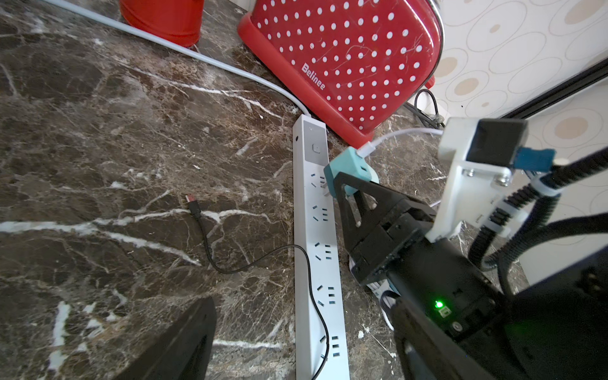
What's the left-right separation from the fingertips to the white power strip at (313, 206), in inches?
Right 0.6 in.
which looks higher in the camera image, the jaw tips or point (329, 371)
The jaw tips.
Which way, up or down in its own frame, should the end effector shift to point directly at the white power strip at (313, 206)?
Down.
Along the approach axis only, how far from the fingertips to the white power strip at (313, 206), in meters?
0.157 m.
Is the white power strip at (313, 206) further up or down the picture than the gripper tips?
Up.
